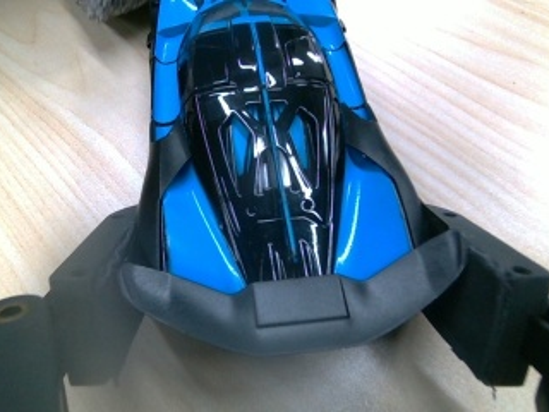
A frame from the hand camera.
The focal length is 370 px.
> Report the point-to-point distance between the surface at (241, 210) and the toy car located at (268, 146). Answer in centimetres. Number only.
1.7
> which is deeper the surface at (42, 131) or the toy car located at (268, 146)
surface at (42, 131)
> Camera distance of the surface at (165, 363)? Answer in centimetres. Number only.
9.2
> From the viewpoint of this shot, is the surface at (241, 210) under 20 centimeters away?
yes
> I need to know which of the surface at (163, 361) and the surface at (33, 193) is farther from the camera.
surface at (33, 193)
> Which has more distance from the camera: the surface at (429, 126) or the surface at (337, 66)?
surface at (429, 126)
